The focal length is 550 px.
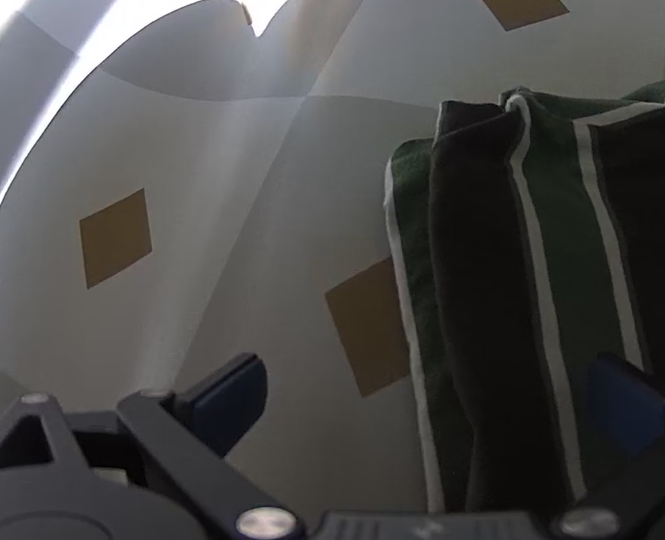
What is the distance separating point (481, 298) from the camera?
16.4 centimetres

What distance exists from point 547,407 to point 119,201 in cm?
24.0

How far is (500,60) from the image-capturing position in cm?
23.7

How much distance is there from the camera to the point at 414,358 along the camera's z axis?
17.4 centimetres

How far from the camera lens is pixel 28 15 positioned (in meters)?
0.30

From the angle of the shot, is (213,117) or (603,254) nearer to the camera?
(603,254)

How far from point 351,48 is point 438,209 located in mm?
130

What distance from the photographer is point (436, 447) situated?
6.20 inches

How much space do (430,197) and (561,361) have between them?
0.07 meters

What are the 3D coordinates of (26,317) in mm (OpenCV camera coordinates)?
(-165, 27, 260)

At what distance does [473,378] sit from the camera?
15.2cm

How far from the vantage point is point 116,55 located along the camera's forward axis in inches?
12.79

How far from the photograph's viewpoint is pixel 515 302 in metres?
0.16

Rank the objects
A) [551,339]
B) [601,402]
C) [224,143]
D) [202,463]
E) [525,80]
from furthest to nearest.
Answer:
1. [224,143]
2. [525,80]
3. [551,339]
4. [601,402]
5. [202,463]

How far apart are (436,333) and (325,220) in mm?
72

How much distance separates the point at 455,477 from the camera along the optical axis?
0.490ft

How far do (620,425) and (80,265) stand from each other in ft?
0.85

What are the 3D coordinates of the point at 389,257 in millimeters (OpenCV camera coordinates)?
(21, -5, 202)

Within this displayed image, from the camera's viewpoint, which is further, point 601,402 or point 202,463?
point 601,402

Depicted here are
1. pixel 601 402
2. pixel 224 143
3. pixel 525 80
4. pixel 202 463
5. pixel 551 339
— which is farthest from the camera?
pixel 224 143

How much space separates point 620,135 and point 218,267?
0.574 feet

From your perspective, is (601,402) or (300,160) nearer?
(601,402)

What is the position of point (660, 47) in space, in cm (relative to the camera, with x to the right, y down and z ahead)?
(16.7, -11.6, 23.0)
